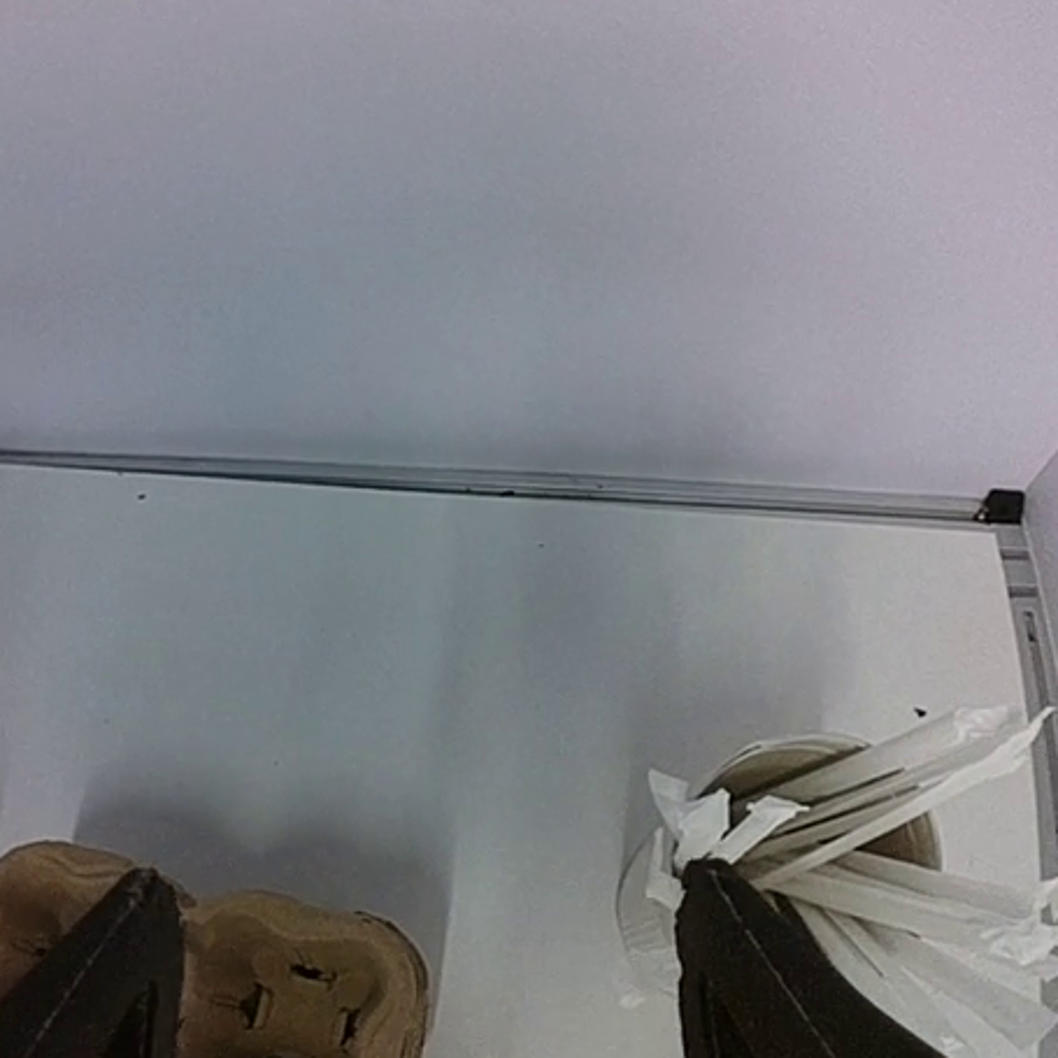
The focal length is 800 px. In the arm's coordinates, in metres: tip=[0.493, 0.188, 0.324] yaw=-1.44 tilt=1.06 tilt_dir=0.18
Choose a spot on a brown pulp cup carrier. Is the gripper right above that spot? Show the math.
Brown pulp cup carrier: at (291, 982)
Spot straight below the gripper: (495, 967)
Offset right in the picture ≈ -0.092 m
Offset up in the picture ≈ -0.008 m
Picture right, in the arm's axes = (cos(yaw), sin(yaw)) = (cos(-1.44), sin(-1.44)) = (0.130, -0.991)
Picture up, in the arm's axes = (-sin(yaw), cos(yaw)) = (0.991, 0.130)
Move = offset right × picture right + offset up × picture up = -0.092 × (0.130, -0.991) + (-0.008) × (0.991, 0.130) = (-0.020, 0.090) m
Target = tip + move = (0.493, 0.188) + (-0.020, 0.090) = (0.473, 0.278) m
Distance to move = √((-0.020)² + 0.090²) = 0.092 m
Lined up (within 0.02 m)? 0.092 ≥ 0.02, so no
